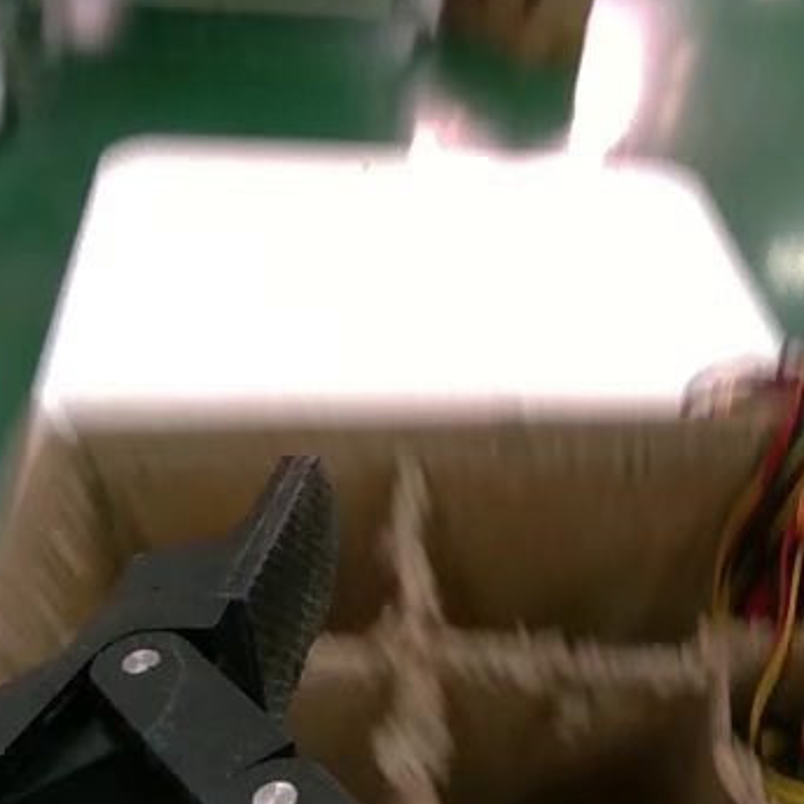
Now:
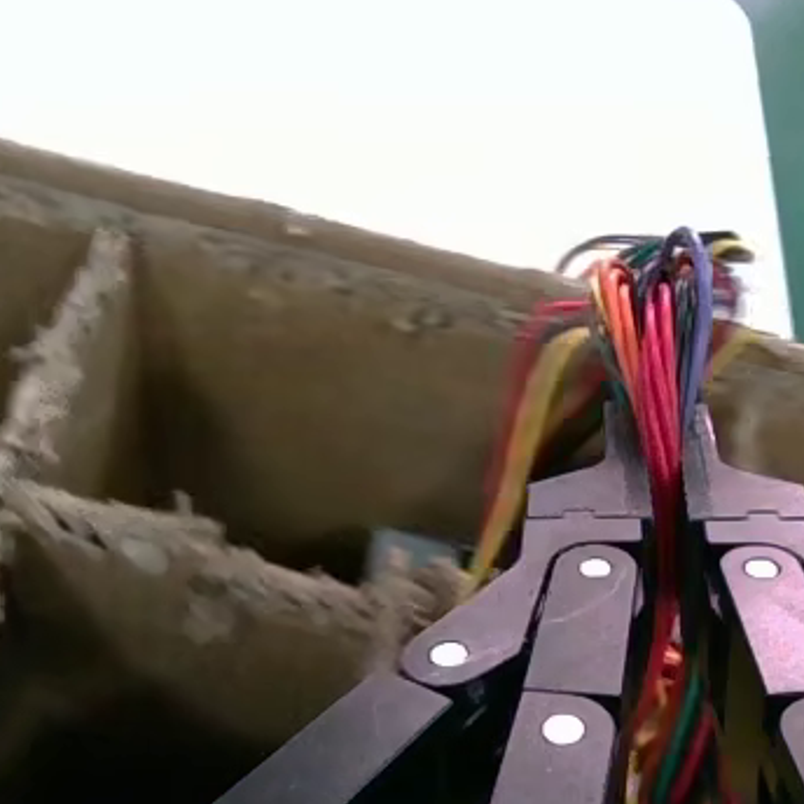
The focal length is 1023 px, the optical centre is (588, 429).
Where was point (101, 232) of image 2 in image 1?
[403, 466]
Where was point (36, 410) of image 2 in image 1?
[415, 582]
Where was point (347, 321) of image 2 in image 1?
[577, 485]
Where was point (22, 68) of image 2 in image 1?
[142, 395]
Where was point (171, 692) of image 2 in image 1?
[528, 801]
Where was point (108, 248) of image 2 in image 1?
[412, 474]
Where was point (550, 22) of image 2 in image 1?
[541, 240]
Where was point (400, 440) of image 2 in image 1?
[621, 571]
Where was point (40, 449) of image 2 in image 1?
[432, 618]
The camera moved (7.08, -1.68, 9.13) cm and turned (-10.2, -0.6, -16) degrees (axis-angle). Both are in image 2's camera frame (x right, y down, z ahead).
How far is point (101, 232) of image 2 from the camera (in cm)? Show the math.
Same point in image 1: (403, 466)
Lens distortion: small
With the camera's turn undone = (403, 466) rotated by (10.2, 0.6, 16) degrees = (434, 233)
Shift in x = 434 - 101 = 333 px
Pixels from centre = 434 - 588 = -154 px
Depth = (focal length × move right - pixels from centre × move ahead) / shift = (1023 × 7.08 - (-154) × 9.13) / 333 = (7242.84 - (-1406.02)) / 333 = 8648.86 / 333 = 26.0 cm
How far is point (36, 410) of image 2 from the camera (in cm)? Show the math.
Same point in image 1: (415, 582)
Lens distortion: small
With the camera's turn undone = (415, 582) rotated by (10.2, 0.6, 16) degrees = (417, 349)
Shift in x = 417 - 36 = 381 px
Pixels from centre = 417 - 588 = -171 px
Depth = (focal length × move right - pixels from centre × move ahead) / shift = (1023 × 7.08 - (-171) × 9.13) / 381 = (7242.84 - (-1561.23)) / 381 = 8804.07 / 381 = 23.1 cm
